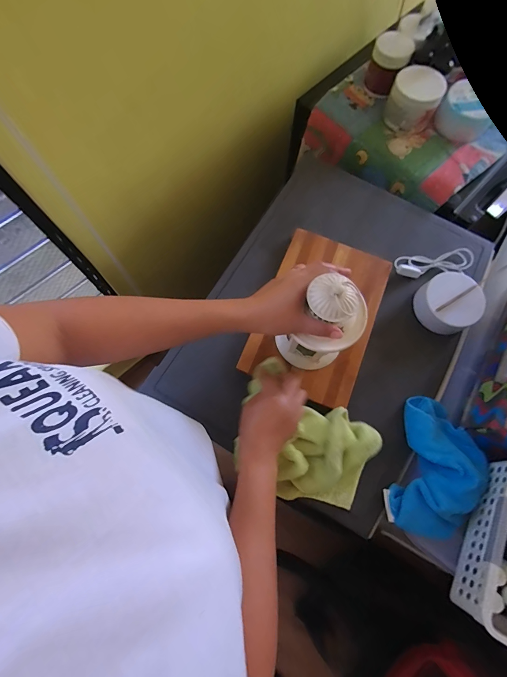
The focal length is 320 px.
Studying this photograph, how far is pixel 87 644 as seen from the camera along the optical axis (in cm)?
13.9

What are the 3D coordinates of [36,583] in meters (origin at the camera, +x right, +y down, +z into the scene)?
(-0.095, 0.107, 0.141)

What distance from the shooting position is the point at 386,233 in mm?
622

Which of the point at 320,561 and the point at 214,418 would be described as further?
the point at 320,561

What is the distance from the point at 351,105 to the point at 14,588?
2.715ft

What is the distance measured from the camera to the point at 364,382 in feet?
1.67

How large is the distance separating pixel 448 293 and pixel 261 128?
2.121 feet

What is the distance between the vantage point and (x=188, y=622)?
17.2 centimetres

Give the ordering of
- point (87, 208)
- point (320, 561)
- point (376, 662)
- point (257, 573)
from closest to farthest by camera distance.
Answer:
point (257, 573)
point (87, 208)
point (376, 662)
point (320, 561)

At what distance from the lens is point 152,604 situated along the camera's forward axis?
0.17 m

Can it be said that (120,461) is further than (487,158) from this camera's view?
No

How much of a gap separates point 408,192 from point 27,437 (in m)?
0.70

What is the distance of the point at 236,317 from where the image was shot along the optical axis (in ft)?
1.25

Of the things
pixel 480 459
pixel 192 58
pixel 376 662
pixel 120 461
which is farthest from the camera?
pixel 376 662

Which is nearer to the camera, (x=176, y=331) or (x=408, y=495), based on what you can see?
(x=176, y=331)

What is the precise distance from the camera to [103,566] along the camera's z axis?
16.3 centimetres

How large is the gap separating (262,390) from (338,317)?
14.7 cm

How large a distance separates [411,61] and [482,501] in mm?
769

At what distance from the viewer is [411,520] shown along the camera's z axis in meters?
0.43

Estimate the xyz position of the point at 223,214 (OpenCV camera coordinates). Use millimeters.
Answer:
(-93, -386, 1009)

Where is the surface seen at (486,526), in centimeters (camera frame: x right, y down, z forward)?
(30.3, 24.4, 42.1)

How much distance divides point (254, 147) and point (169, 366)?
68.6 cm

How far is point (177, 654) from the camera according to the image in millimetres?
161
